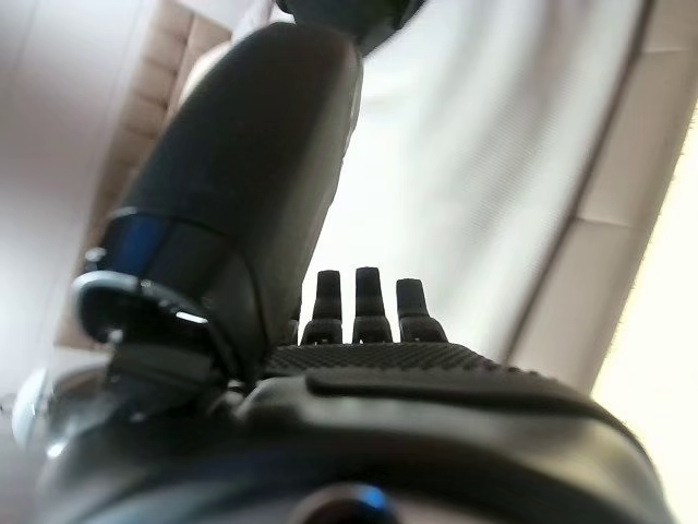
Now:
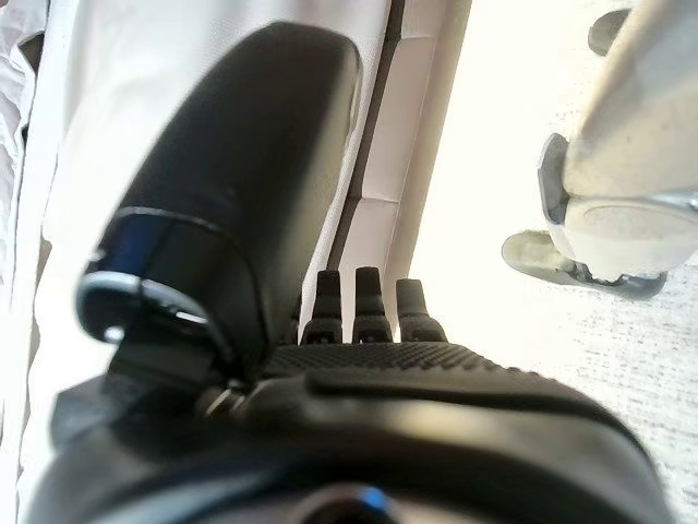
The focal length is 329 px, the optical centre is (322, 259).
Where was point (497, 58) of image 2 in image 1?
out of view
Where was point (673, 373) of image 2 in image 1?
out of view
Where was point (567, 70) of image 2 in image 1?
out of view
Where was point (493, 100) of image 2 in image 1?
out of view
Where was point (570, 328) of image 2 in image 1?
out of view
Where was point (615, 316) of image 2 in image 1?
out of view
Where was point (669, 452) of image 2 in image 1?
out of view
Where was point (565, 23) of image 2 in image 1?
out of view
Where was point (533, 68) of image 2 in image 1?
out of view
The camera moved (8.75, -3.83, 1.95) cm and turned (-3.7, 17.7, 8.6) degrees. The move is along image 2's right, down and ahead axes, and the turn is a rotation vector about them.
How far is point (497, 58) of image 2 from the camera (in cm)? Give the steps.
Match in image 1: out of view, so can't triangulate
Depth ≈ 62.8 cm
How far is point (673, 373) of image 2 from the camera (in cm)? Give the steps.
Match in image 1: out of view, so can't triangulate
Depth ≈ 44.1 cm
